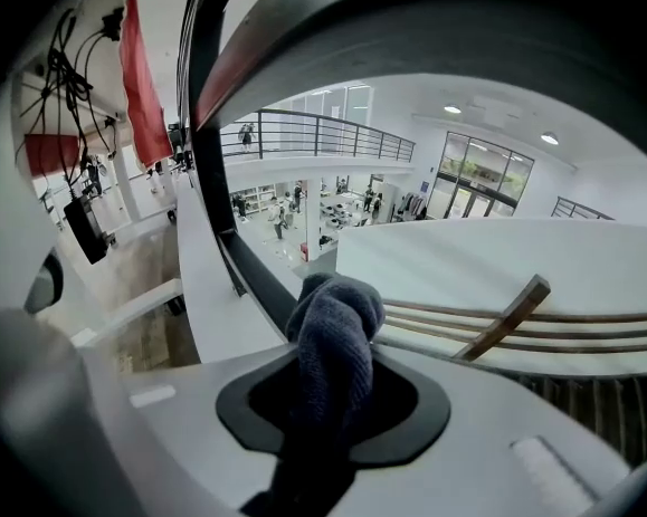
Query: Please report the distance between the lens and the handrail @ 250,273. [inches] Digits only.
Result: 7.4
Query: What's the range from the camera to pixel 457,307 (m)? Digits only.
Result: 1.281
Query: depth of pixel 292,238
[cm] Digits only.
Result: 611.5
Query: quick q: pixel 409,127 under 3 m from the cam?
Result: nope
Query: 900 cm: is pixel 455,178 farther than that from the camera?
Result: nope
